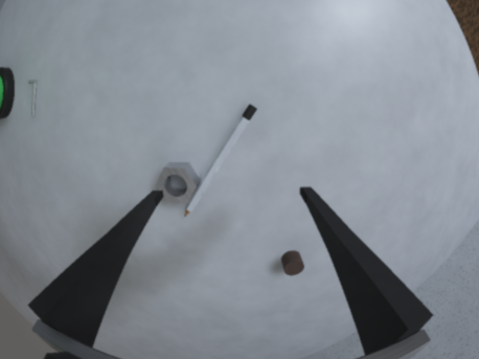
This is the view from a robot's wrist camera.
By how much, and which way, is the nut off to the side of the gripper (meters)?

0.067 m left

how far forward along the gripper's pointing direction is the pencil relative to the finger tips
Use meters.

about 0.069 m

pointing at the cylinder: required horizontal and vertical move
Use meters.

0.069 m right / 0.128 m down

How far to the side of the end effector does the pencil lie (meters)?

0.012 m left

how far is the spot at (150, 38) away from the gripper tips
Use meters.

about 0.179 m

What move in the plane normal to the approach direction makes the tool tip face the spot at (173, 20) head-on (meters)?

0.063 m left / 0.150 m up

how much sideways and how much vertical for the gripper to target the spot at (309, 106)
Use meters.

0.078 m right / 0.056 m up

